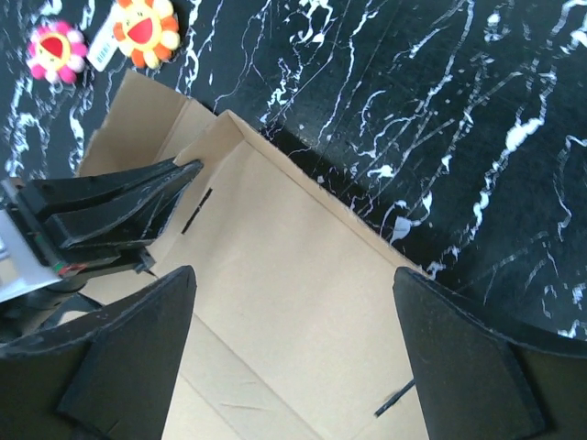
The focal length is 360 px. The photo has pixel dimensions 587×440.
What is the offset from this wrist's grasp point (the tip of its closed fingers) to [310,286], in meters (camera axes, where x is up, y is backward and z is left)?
(-0.038, -0.182, -0.014)

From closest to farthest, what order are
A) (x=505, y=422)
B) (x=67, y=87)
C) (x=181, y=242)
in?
(x=505, y=422) → (x=181, y=242) → (x=67, y=87)

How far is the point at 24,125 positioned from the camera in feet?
1.41

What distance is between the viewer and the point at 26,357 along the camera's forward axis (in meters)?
0.06

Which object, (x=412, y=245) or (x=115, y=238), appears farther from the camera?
(x=412, y=245)

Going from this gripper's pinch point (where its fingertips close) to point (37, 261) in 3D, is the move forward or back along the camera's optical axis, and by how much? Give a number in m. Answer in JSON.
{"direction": "forward", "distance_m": 0.070}

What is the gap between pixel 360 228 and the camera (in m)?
0.30

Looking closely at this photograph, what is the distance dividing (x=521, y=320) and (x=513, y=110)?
160mm

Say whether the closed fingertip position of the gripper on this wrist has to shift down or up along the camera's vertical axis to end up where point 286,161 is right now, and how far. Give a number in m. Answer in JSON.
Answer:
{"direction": "up", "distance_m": 0.070}

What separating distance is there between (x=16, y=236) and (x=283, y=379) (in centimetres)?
25.5

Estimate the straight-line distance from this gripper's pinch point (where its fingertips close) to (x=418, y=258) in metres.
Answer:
0.18

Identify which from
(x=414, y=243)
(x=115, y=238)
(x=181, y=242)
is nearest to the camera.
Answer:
(x=115, y=238)

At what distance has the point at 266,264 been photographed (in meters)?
0.34

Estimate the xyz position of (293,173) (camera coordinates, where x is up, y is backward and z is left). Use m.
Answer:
(0.043, -0.310, 0.004)

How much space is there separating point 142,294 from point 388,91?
0.25m

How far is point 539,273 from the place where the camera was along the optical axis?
0.879 ft

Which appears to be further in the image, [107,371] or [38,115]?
[38,115]

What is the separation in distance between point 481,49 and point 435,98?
0.04 m

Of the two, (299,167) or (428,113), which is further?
(299,167)

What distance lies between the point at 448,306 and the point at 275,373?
29.5cm

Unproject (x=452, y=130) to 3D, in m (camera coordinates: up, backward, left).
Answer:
(0.072, -0.275, -0.120)

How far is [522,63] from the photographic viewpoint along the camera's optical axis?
25.4 cm

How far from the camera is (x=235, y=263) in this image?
35.4cm

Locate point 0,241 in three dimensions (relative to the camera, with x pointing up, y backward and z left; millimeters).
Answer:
(-11, -216, 180)

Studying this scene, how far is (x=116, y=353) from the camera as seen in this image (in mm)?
84

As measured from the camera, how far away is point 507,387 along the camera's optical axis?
68 mm

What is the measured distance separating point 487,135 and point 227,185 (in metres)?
0.23
